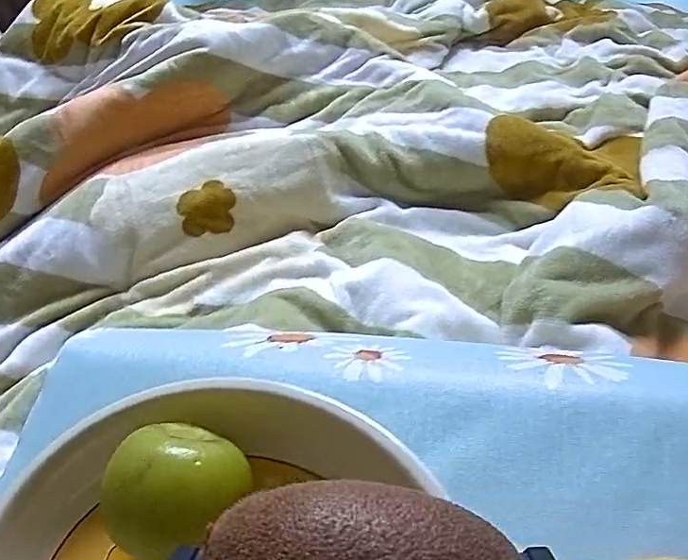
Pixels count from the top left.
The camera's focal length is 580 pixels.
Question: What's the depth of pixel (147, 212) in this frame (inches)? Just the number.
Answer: 24.1

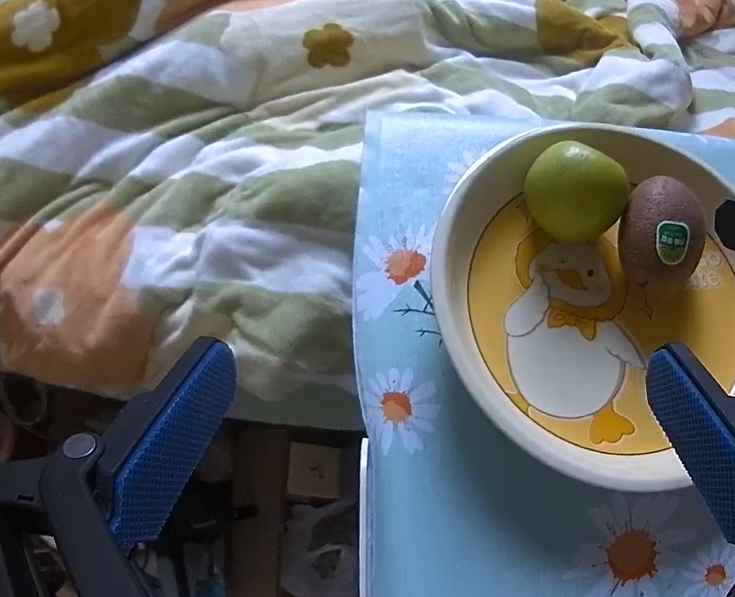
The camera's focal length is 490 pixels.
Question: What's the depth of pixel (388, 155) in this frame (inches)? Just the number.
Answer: 11.1

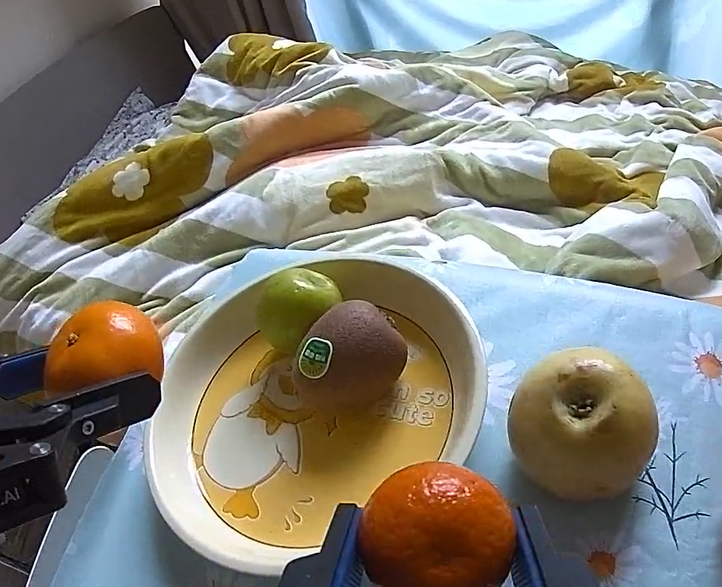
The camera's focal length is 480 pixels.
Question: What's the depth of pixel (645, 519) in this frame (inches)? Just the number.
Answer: 7.1

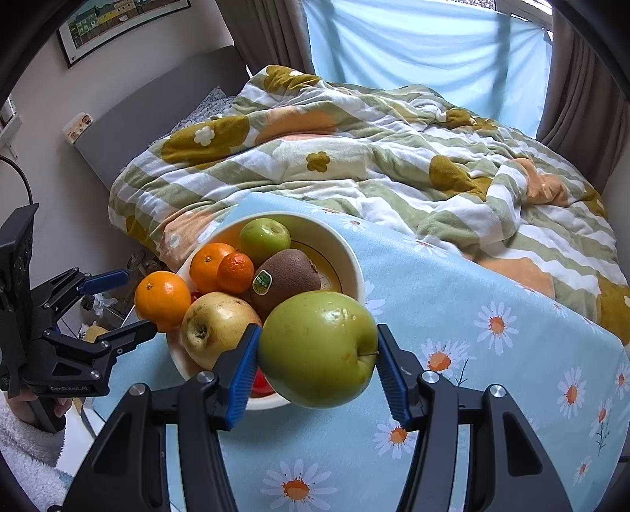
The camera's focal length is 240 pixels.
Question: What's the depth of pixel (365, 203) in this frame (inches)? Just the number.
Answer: 19.8

